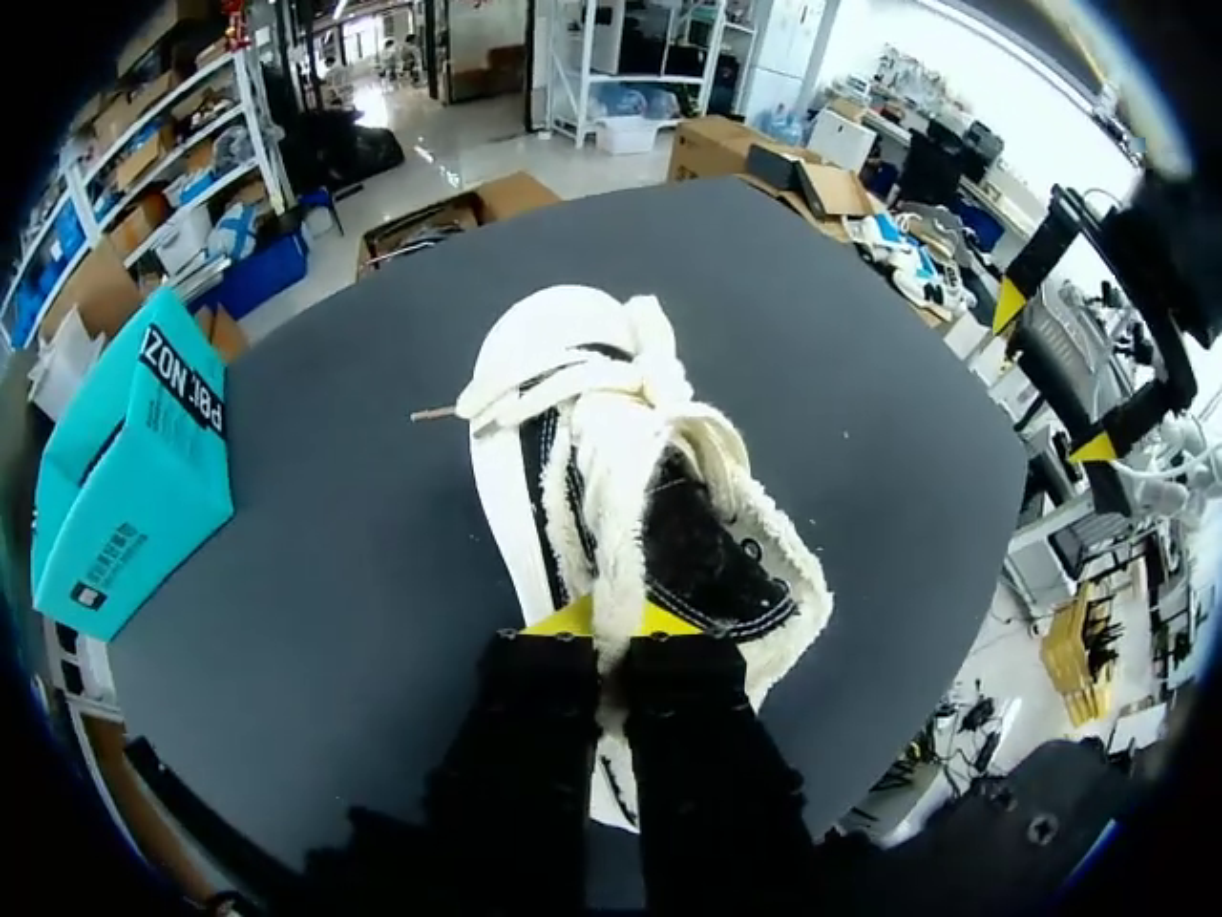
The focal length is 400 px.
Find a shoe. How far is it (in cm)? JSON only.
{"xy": [621, 497], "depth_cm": 9.4}
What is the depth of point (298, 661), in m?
0.190
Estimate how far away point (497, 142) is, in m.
2.340
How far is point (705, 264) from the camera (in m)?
0.418
